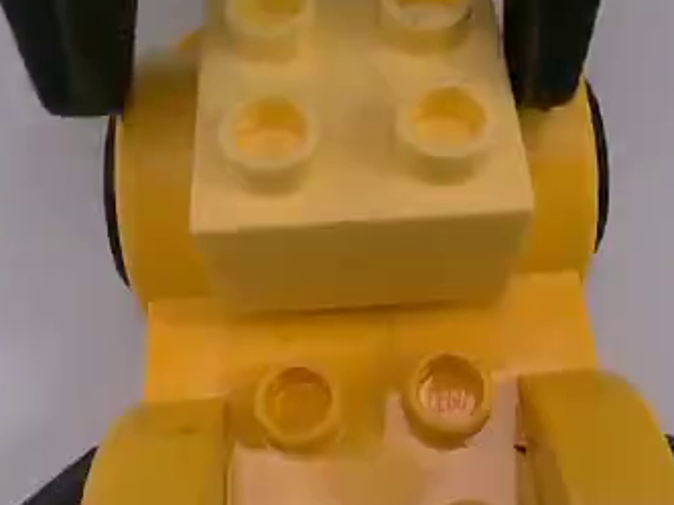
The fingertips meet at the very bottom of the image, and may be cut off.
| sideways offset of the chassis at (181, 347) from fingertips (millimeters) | left 24 |
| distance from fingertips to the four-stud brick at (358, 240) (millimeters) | 35 |
